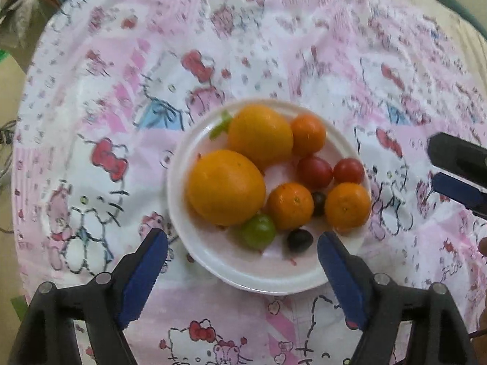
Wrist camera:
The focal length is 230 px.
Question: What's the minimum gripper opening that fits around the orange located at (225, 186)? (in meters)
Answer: Best guess: 0.062m.

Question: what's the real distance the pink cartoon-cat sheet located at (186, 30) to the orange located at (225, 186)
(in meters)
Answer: Around 0.280m.

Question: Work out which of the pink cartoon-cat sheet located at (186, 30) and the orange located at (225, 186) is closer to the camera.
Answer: That's the orange.

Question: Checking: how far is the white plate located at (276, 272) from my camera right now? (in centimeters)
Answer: I'd say 17.7cm.

